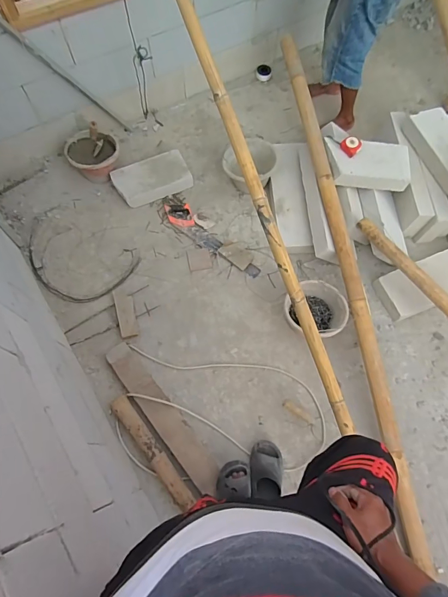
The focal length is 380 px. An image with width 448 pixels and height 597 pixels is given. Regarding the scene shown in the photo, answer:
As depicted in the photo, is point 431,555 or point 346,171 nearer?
point 431,555

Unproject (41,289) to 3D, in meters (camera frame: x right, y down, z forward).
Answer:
(-0.756, -0.037, 1.557)

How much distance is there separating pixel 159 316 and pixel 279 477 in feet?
2.505

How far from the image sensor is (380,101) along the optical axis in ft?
6.578

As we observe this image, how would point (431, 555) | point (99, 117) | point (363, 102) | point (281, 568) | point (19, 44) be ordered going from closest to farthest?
point (281, 568) → point (431, 555) → point (19, 44) → point (99, 117) → point (363, 102)

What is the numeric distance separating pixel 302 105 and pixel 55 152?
1171mm

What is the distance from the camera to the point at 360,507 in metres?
0.586

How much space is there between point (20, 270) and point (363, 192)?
1.435 m

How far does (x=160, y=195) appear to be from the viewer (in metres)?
1.736

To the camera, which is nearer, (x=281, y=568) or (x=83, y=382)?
(x=281, y=568)

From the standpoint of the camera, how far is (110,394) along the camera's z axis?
1435 millimetres

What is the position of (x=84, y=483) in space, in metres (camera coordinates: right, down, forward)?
(-0.311, 0.413, 0.838)

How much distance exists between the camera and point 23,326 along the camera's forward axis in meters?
1.049

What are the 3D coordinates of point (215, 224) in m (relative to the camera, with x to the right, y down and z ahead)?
(-0.039, -0.340, 1.734)

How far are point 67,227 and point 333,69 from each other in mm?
1377

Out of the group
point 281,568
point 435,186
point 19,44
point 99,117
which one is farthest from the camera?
point 99,117

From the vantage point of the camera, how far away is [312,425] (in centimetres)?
142.2

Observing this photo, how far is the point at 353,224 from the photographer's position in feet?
5.147

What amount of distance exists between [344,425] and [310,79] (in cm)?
190.7

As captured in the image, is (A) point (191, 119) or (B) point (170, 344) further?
(A) point (191, 119)

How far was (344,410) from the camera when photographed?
45.14 inches

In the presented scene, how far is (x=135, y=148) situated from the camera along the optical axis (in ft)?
6.317

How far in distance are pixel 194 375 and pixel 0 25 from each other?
56.10 inches
